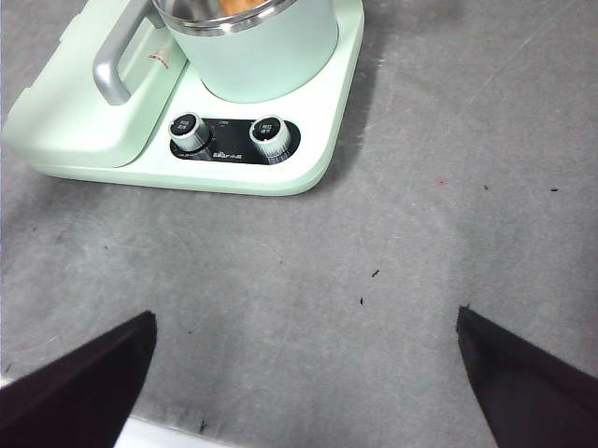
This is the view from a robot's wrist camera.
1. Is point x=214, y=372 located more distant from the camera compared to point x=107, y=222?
No.
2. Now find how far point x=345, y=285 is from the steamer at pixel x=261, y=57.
Straight line: 8.3 inches.
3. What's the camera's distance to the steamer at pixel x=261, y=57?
It's roughly 14.5 inches from the lens.
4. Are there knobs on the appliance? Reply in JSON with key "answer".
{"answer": "yes"}
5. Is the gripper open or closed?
The gripper is open.
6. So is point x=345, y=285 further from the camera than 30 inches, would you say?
No.
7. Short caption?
Mint-green cooking appliance on a grey surface
